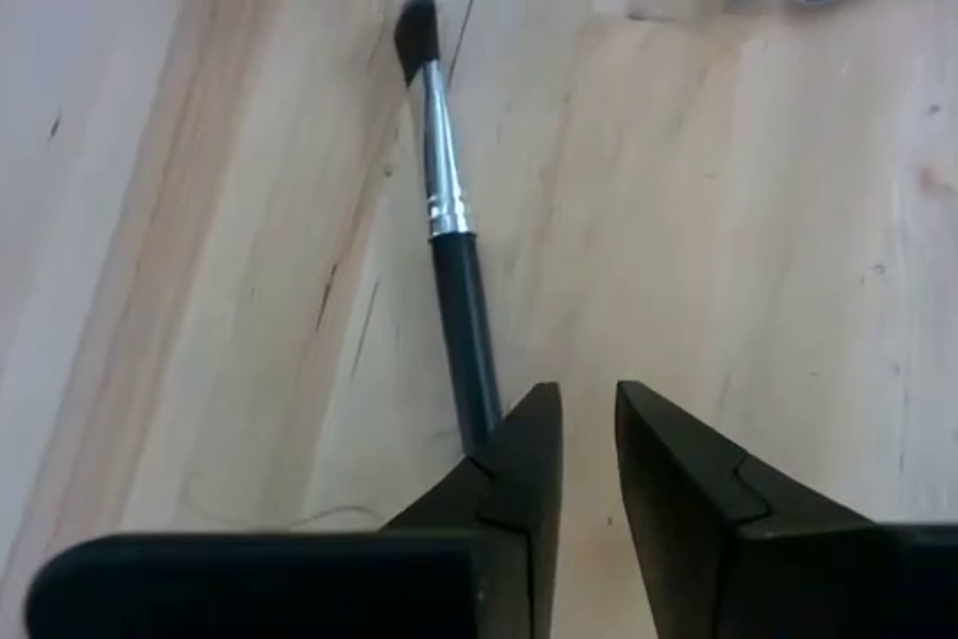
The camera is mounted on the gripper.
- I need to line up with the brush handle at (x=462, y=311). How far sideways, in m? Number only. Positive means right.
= -0.030
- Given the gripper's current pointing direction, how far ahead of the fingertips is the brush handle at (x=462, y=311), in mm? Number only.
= 37
